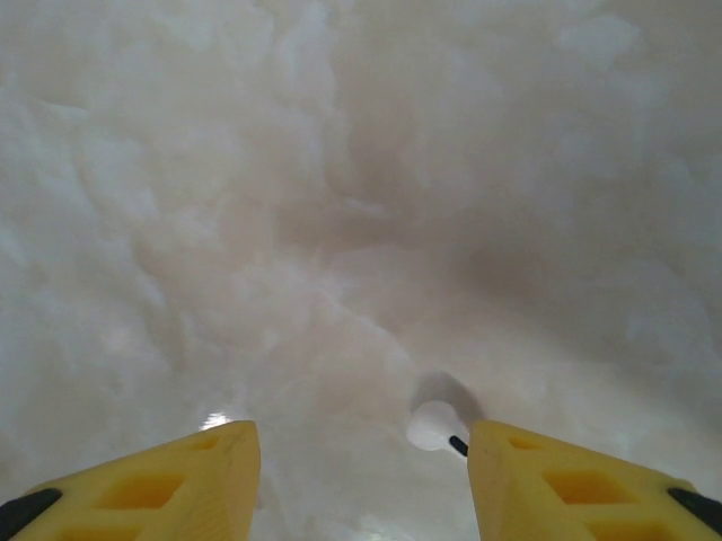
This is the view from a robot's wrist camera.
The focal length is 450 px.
Measured from the camera, point x=685, y=205 is 13 centimetres away.
Comparing how far point x=42, y=54 and the earbud at x=431, y=425 are from the camera, the nearer is the earbud at x=431, y=425.
From the lens, point x=78, y=409 is about 17 centimetres away.
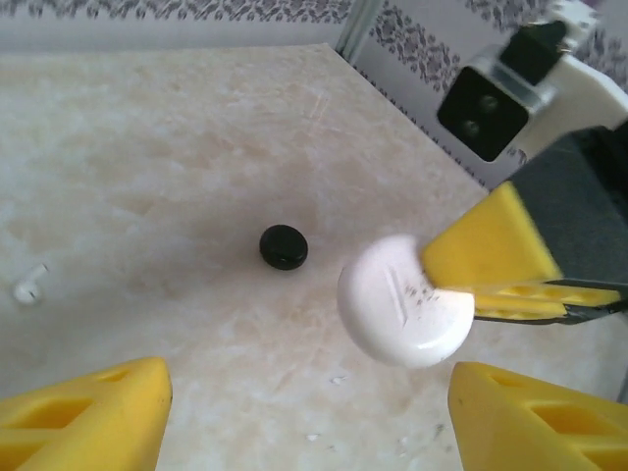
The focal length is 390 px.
Measured from the camera, the white case at x=407, y=305 is 13 centimetres away.
Comparing how far the black puck at x=284, y=246 and the white earbud at x=28, y=284 are from the camera, the nearer is the white earbud.
From the lens, point x=286, y=403 is about 30 centimetres away.
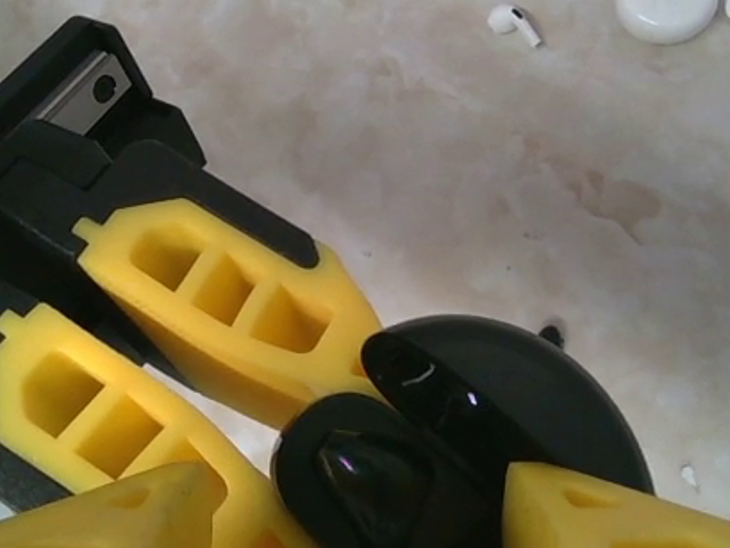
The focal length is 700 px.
Measured from the camera, point x=636, y=58 is 37 centimetres away.
Comparing how far point x=24, y=413 and point x=232, y=91 are from the camera, the nearer is point x=24, y=413.
From the lens, point x=684, y=352 is about 32 centimetres away.
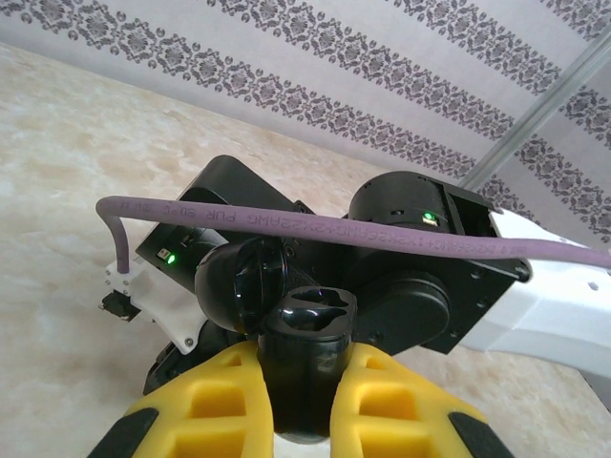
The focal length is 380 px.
Measured from the camera, the open charging case at x=310, y=315 is 9 centimetres away.
Comparing how far point x=27, y=182 and point x=312, y=371 are from the camera, the nearer is point x=312, y=371.
From the lens, point x=474, y=114 is about 90 centimetres away.
